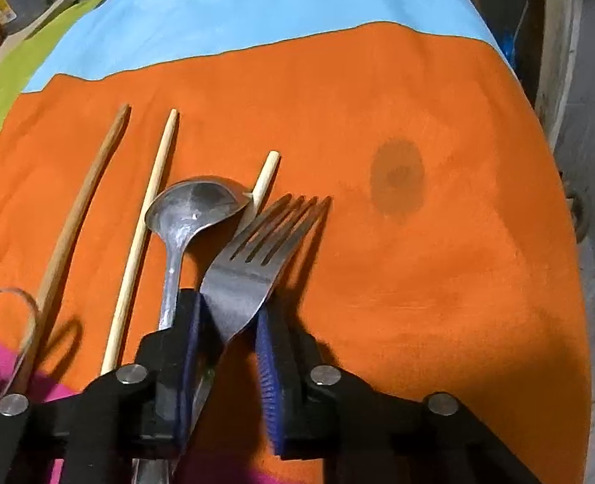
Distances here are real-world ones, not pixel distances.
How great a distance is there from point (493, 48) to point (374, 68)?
0.217 feet

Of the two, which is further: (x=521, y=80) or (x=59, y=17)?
(x=521, y=80)

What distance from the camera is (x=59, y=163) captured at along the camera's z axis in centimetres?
19.7

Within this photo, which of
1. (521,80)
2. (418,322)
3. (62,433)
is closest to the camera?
(62,433)

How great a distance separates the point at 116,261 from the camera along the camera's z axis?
0.148 meters

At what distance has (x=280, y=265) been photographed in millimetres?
117

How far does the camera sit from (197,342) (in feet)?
0.301

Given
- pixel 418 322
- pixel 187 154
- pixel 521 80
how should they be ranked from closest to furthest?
1. pixel 418 322
2. pixel 187 154
3. pixel 521 80

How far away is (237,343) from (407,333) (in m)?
0.051

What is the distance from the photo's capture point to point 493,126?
131 millimetres

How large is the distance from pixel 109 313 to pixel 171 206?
0.048 meters

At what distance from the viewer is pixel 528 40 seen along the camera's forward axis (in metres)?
0.733

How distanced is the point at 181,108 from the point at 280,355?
14.9 cm

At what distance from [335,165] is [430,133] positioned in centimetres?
3.9

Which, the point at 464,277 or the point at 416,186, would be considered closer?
the point at 464,277

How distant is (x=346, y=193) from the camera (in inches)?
5.41

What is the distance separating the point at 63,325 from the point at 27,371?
28mm

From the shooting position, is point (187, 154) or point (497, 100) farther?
point (187, 154)

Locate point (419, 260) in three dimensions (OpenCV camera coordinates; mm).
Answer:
(38, 6, 116)

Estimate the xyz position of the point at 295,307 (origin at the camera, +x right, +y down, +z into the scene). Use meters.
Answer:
(0.000, 0.020, 0.119)

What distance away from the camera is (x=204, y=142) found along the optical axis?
0.564 ft

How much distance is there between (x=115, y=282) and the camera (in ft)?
0.465

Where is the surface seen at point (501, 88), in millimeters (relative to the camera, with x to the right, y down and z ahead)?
(92, -62, 143)
